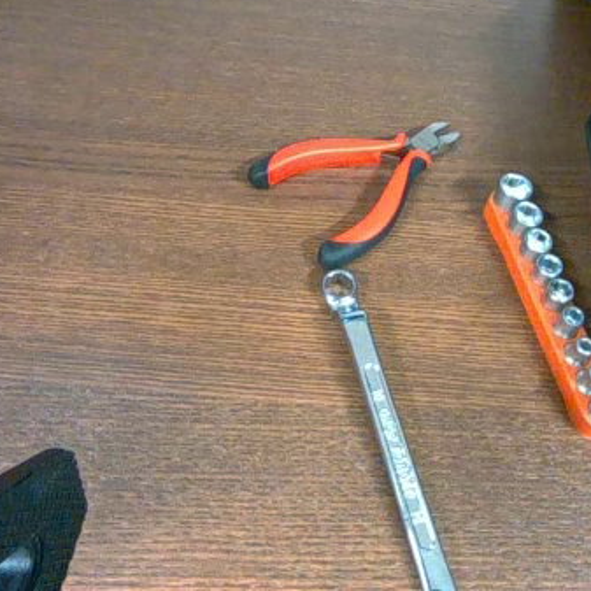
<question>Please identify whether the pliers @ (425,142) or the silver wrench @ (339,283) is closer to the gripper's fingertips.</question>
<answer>silver wrench</answer>
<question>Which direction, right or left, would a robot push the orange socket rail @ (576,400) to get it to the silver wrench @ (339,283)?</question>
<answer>left</answer>
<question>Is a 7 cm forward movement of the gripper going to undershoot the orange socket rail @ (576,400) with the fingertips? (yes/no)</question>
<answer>yes</answer>
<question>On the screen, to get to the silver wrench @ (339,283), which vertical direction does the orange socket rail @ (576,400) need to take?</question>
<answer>up</answer>
